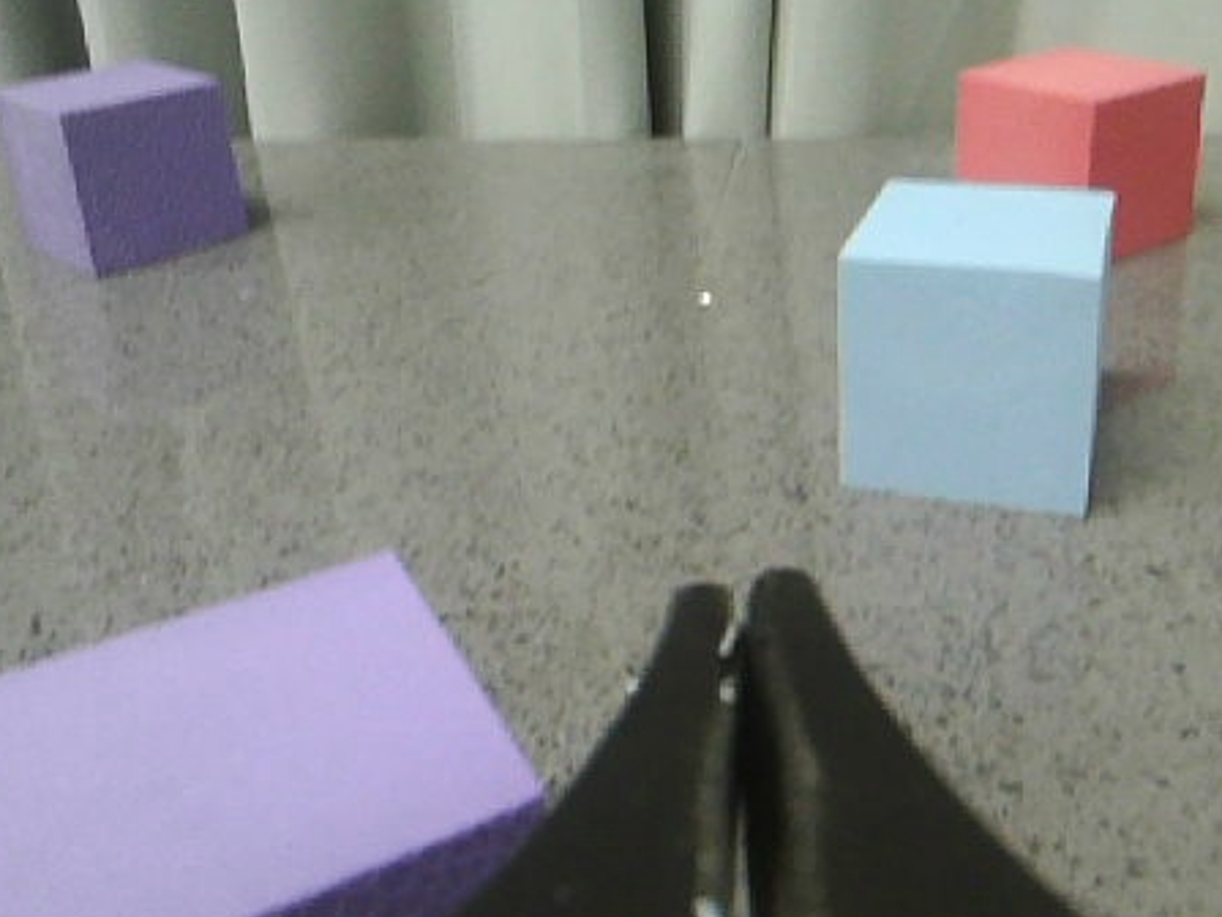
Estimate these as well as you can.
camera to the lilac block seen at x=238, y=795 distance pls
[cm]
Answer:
Approx. 15.5 cm.
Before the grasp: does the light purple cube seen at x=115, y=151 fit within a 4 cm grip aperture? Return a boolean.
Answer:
False
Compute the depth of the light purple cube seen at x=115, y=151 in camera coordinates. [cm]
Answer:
Approx. 47.7 cm.
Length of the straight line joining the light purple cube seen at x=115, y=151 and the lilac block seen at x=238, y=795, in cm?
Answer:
Approx. 37.8 cm.
